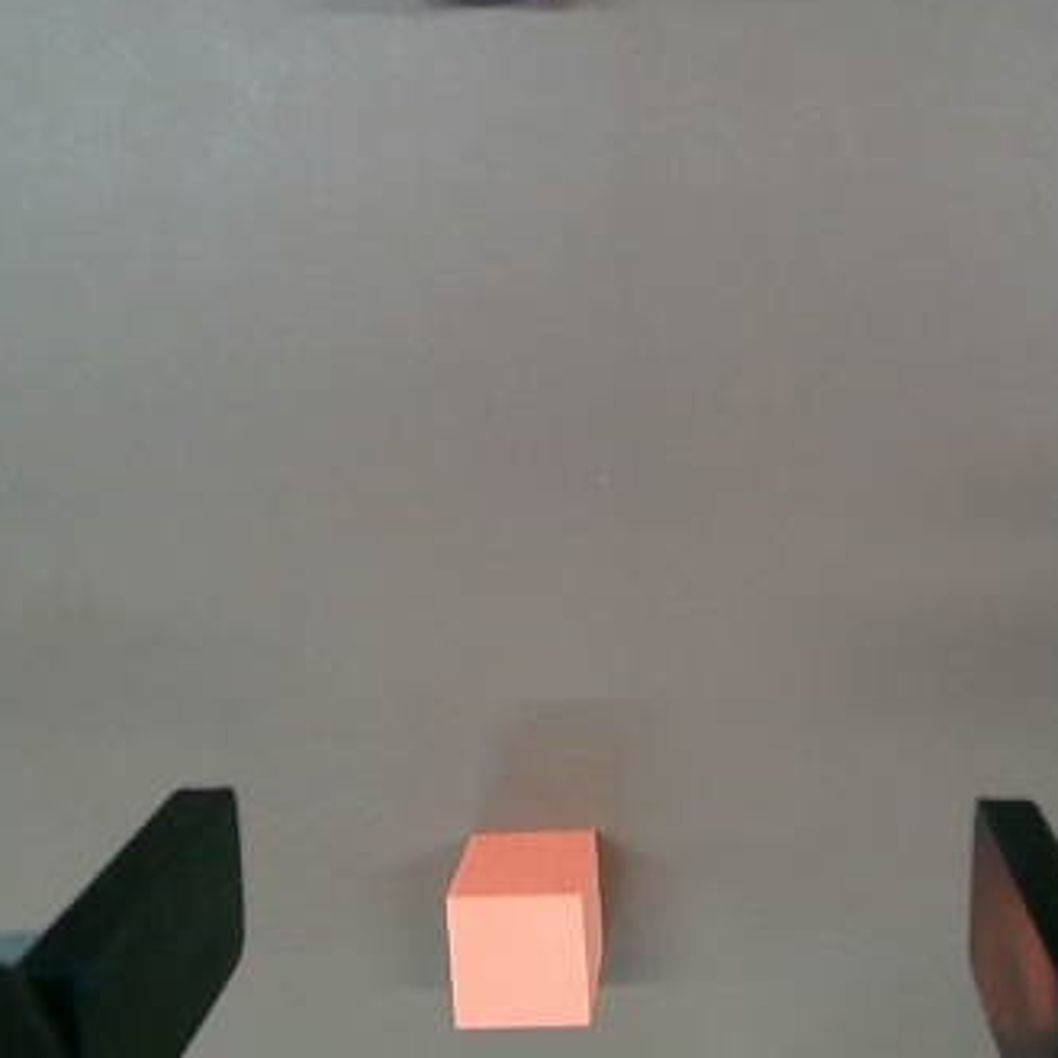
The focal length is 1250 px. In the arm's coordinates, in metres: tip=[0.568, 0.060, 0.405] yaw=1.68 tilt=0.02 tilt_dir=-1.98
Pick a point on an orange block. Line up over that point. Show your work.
Orange block: at (522, 895)
Where the gripper would land: (684, 407)
Gap right in the image ≈ -0.073 m
Gap up in the image ≈ -0.208 m
Image right, in the arm's axes = (cos(yaw), sin(yaw)) = (cos(1.68), sin(1.68)) = (-0.109, 0.994)
Image up, in the arm's axes = (-sin(yaw), cos(yaw)) = (-0.994, -0.109)
Move = gap right × image right + gap up × image up = -0.073 × (-0.109, 0.994) + (-0.208) × (-0.994, -0.109) = (0.215, -0.050) m
Goal = tip + move = (0.568, 0.060) + (0.215, -0.050) = (0.783, 0.010) m
Distance to move = √(0.215² + (-0.050)²) = 0.221 m
Lined up before moving (within 0.02 m)? 0.221 ≥ 0.02, so no
